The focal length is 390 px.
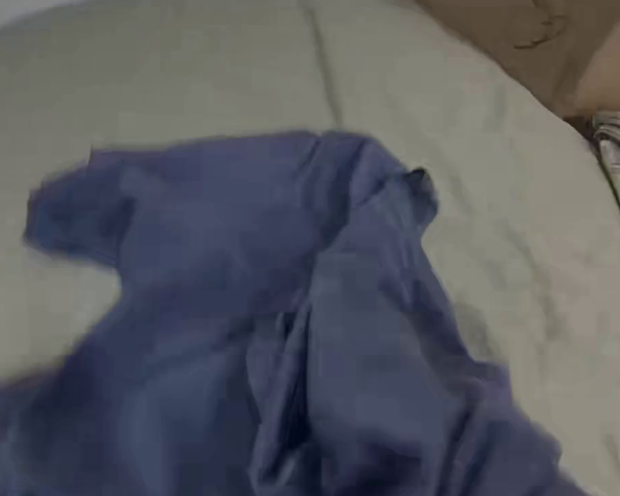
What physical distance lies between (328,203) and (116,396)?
0.496 feet

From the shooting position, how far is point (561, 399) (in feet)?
0.639

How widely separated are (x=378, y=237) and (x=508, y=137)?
30.0cm

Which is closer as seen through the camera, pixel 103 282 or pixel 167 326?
pixel 167 326

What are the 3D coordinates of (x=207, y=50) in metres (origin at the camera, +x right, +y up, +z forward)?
(-0.127, 0.235, 0.424)

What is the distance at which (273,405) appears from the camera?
0.456 ft

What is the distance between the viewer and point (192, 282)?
0.186 m

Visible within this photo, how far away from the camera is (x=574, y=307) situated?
0.818 ft

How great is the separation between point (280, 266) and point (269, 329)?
0.041 m

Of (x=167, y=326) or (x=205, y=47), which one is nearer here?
(x=167, y=326)

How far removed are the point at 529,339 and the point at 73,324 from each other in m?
0.277

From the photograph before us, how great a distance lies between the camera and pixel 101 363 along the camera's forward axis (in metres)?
0.157

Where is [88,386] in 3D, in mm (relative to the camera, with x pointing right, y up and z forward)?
(-101, -53, 150)

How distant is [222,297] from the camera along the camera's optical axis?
184 millimetres

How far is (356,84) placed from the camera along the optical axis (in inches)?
16.01

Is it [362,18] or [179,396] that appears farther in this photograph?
[362,18]

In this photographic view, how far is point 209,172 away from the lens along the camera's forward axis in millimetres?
237

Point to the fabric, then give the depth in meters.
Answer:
(240,370), 0.157 meters
